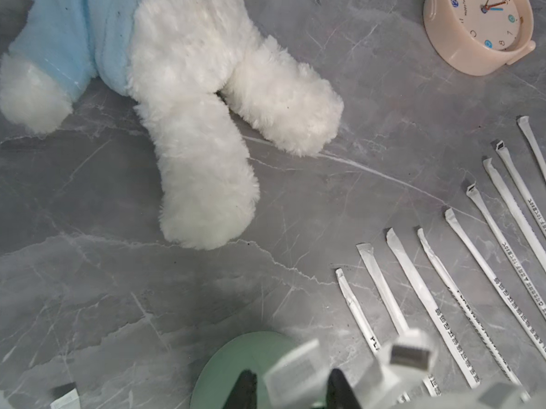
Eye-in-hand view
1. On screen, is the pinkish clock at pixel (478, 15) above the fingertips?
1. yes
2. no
1.
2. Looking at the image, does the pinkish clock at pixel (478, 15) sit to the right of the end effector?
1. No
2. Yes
2.
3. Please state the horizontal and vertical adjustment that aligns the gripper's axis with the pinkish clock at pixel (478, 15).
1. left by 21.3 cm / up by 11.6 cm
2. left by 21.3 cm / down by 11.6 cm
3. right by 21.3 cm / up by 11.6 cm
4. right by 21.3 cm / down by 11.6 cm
3.
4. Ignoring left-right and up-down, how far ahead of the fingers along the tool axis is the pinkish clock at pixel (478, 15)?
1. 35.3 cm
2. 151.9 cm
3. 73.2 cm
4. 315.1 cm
1.
